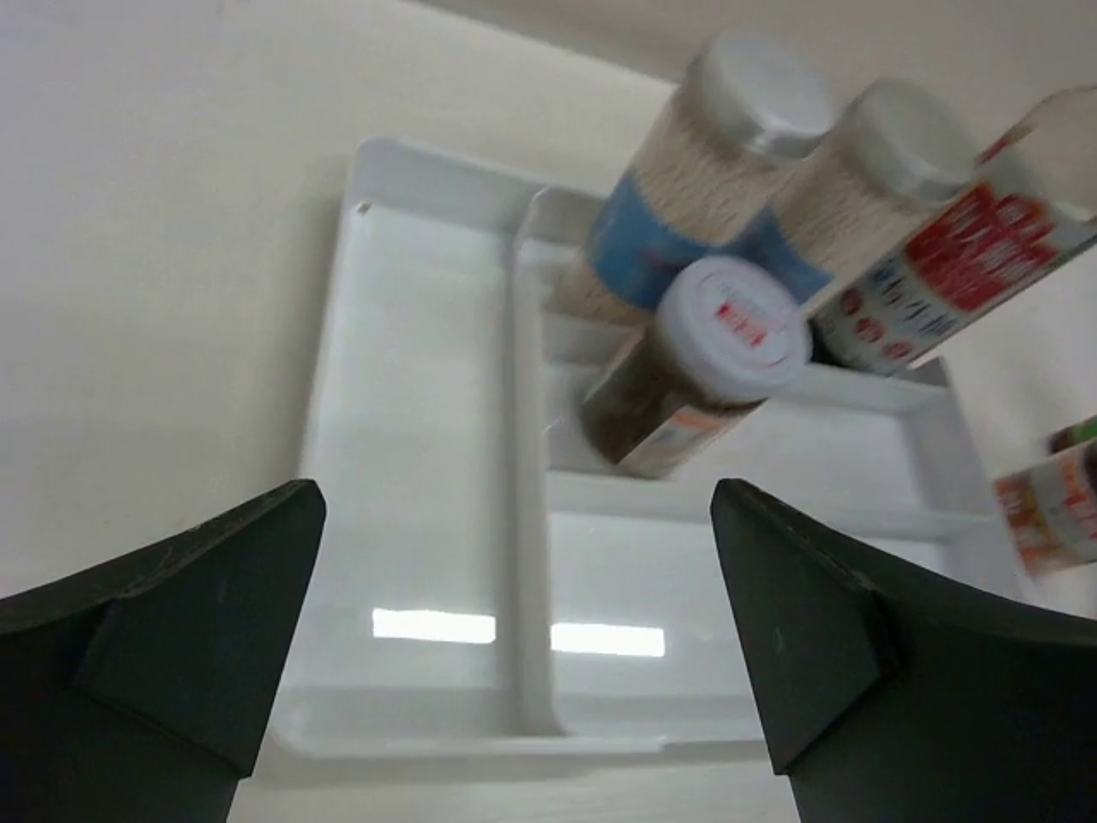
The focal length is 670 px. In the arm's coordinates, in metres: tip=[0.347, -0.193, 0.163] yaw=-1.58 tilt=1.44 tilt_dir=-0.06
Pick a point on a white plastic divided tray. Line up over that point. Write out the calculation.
White plastic divided tray: pixel (516, 599)
Spot straight below the gripper: (397, 636)
Offset right in the image ≈ 0.048 m
Offset up in the image ≈ 0.018 m
Image right, in the arm's axes = (cos(yaw), sin(yaw)) = (cos(-1.58), sin(-1.58)) = (-0.009, -1.000)
Image up, in the arm's axes = (-sin(yaw), cos(yaw)) = (1.000, -0.009)
Move = offset right × image right + offset up × image up = 0.048 × (-0.009, -1.000) + 0.018 × (1.000, -0.009) = (0.018, -0.048) m
Target = tip + move = (0.347, -0.193) + (0.018, -0.048) = (0.365, -0.241) m
Distance to move = √(0.018² + (-0.048)²) = 0.051 m
Lined up already (within 0.02 m)? 0.051 ≥ 0.02, so no
